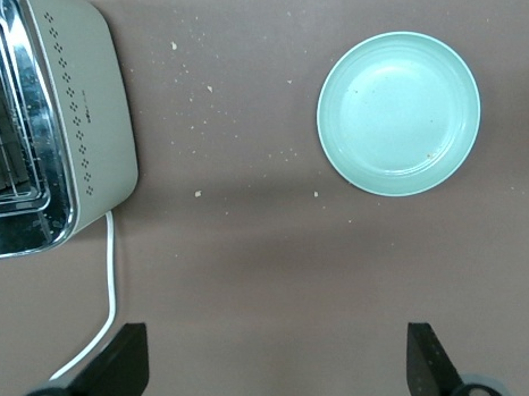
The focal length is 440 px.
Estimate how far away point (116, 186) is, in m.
0.478
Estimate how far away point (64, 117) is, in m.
0.376
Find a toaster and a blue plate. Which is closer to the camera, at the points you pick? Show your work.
Toaster: pixel (39, 158), depth: about 36.8 cm
Blue plate: pixel (400, 98), depth: about 54.1 cm
Compare the depths: 36.8 < 54.1
Closer: toaster
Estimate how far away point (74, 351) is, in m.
0.603
